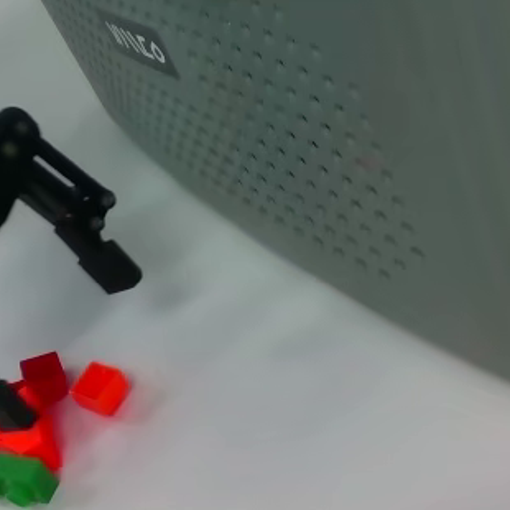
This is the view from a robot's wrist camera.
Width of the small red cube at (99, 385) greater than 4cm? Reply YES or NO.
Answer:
NO.
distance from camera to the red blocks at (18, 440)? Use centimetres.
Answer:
36.9
